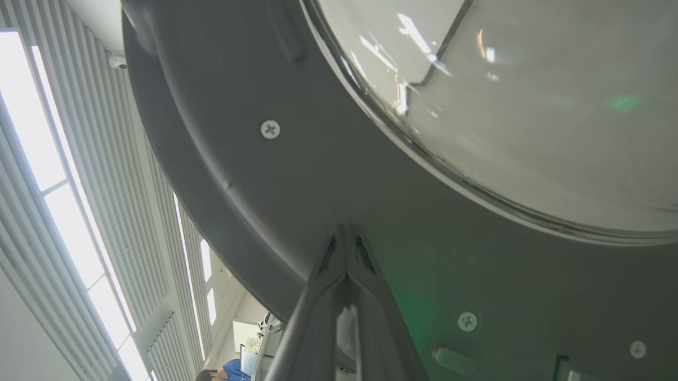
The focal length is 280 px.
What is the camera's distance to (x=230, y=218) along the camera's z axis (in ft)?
0.39

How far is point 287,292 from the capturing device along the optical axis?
119mm

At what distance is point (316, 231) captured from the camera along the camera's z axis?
0.12 m

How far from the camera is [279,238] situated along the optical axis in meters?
0.12

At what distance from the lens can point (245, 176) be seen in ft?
0.39

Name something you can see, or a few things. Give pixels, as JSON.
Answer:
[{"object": "washing machine door", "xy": [316, 182]}]
